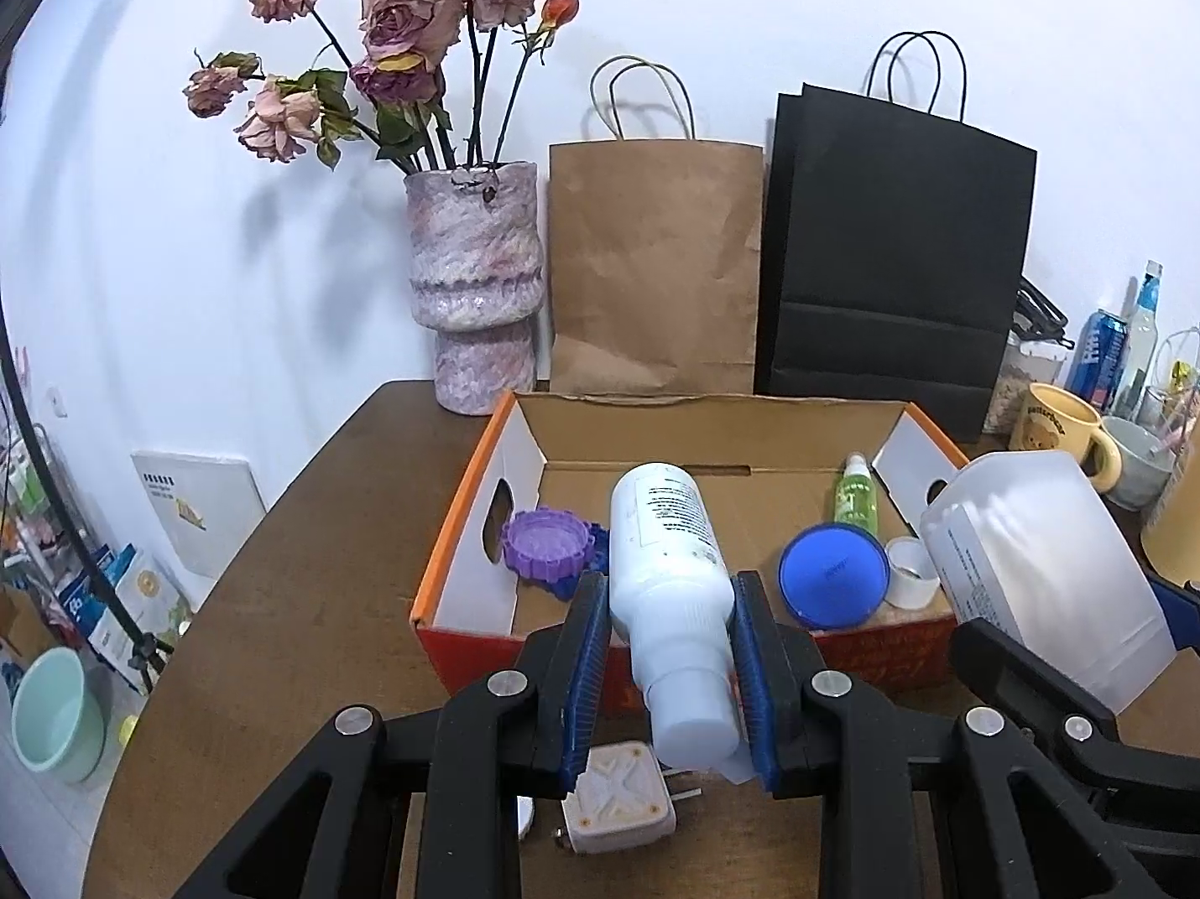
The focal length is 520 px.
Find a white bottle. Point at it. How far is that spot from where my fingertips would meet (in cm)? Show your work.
Where the fingertips would meet: pixel (666, 585), depth ~ 13.1 cm
White bottle: pixel (673, 599), depth ~ 10.1 cm
Ahead = object depth - fingertip depth = 10.1 - 13.1 = -3.0 cm
Right of the fingertips ~ 0.1 cm
Down from the fingertips ~ -0.5 cm
Distance = sqrt(ahead**2 + right**2 + down**2) = sqrt((-3.0)**2 + 0.1**2 + (-0.5)**2) = 3.0 cm
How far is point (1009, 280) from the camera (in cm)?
40.8
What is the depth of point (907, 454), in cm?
38.7
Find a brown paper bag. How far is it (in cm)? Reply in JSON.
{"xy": [654, 224], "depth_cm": 44.3}
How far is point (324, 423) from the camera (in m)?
0.607
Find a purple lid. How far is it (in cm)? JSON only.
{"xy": [547, 546], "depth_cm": 28.2}
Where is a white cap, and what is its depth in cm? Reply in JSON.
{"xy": [692, 709], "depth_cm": 7.6}
